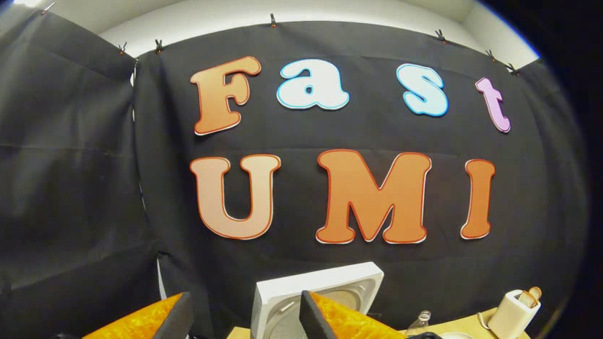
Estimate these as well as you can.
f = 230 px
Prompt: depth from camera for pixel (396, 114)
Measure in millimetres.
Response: 686mm

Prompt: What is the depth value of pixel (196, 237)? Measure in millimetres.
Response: 727mm

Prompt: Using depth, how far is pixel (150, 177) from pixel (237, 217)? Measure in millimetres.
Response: 388mm

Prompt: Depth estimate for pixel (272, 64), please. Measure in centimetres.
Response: 73cm

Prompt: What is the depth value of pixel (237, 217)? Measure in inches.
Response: 27in

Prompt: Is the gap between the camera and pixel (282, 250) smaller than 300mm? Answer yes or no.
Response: no

